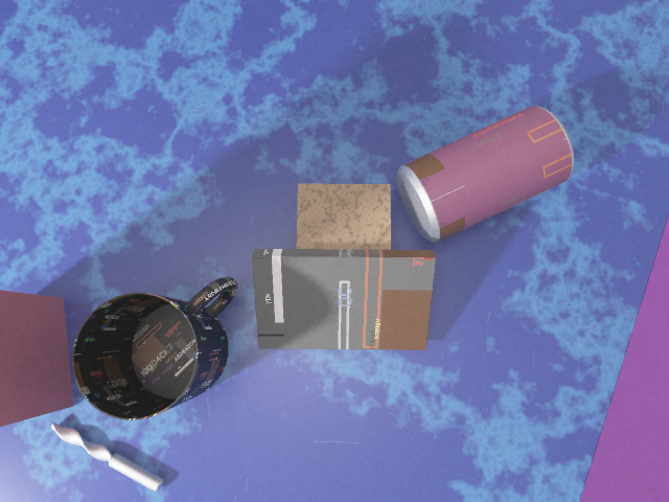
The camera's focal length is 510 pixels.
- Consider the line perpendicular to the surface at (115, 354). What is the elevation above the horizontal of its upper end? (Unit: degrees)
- 0°
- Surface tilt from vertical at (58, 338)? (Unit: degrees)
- 0°
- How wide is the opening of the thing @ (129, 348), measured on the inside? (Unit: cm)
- 7.7 centimeters
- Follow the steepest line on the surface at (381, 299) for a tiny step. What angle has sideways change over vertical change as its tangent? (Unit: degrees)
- 54°
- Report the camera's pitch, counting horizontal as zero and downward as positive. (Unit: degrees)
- 81°
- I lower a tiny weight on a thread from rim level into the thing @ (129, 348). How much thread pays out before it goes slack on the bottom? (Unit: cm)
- 9.2 centimeters
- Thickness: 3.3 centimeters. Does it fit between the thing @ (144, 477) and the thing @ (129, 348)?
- yes
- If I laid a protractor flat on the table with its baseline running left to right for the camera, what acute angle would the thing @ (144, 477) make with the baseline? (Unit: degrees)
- 27°
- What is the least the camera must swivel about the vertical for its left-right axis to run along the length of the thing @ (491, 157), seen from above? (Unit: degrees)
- 25°
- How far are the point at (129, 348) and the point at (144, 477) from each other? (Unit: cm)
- 9.8 centimeters
